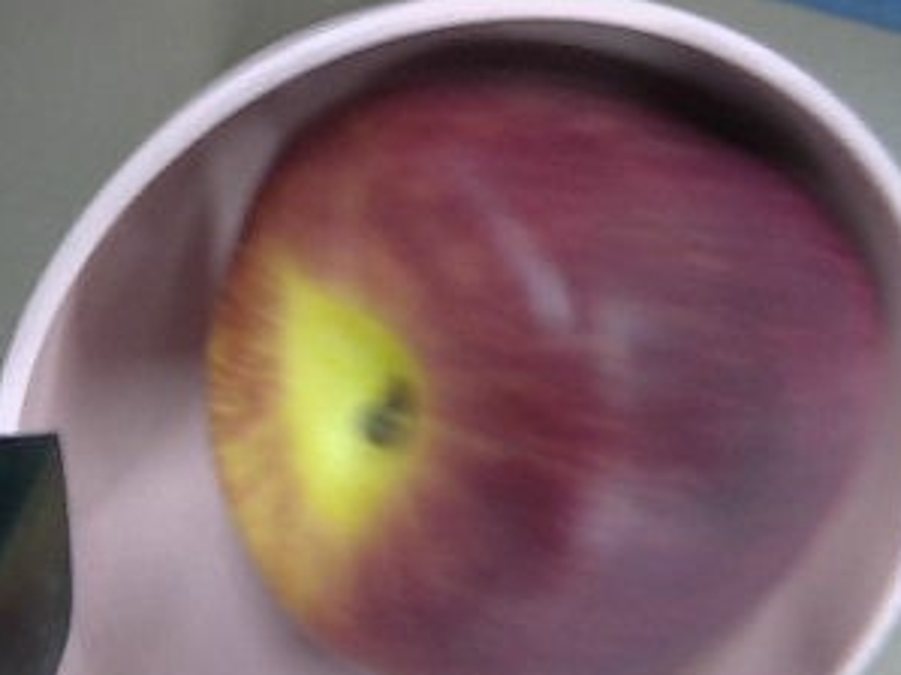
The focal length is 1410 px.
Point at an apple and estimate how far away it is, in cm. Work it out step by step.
Position in the image: (543, 351)
Opposite edges: (220, 287), (842, 482)
Size in the image = sqrt((842 - 220)^2 + (482 - 287)^2) = 652 px
True size ≈ 8.8 cm
Distance = focal length * true size / size in the image = 1410 * 8.8 / 652 = 19.0 cm
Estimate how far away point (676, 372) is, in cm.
17.5
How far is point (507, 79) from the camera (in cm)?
19.3
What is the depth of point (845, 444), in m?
0.19
